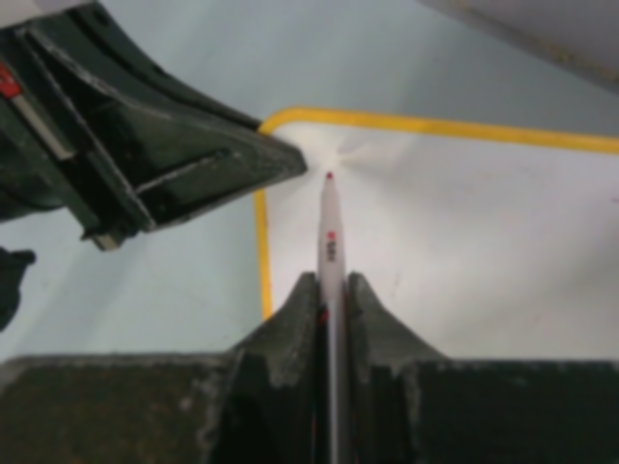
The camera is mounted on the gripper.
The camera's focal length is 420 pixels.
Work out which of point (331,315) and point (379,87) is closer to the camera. point (331,315)
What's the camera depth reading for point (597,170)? 7.2 inches
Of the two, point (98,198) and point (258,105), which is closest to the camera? point (98,198)
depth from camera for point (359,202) 8.5 inches
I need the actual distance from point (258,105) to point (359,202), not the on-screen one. 11.0 inches
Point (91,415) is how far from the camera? 1.3 inches
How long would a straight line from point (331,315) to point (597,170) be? 6.3 inches
